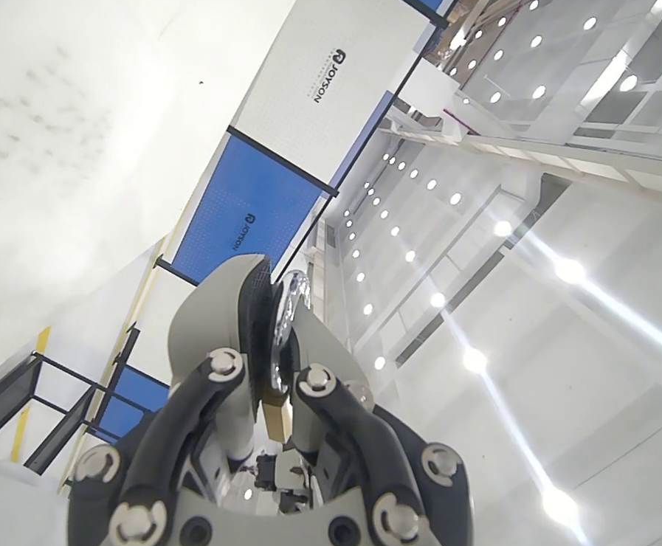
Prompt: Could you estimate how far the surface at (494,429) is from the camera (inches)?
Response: Approximately 305.9in.

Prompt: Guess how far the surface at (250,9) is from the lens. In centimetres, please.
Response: 36.9cm from the camera.

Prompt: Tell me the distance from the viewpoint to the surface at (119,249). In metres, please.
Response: The surface at (119,249) sits about 0.389m away.

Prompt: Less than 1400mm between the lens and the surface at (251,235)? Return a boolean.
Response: False

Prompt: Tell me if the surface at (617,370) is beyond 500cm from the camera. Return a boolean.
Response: True

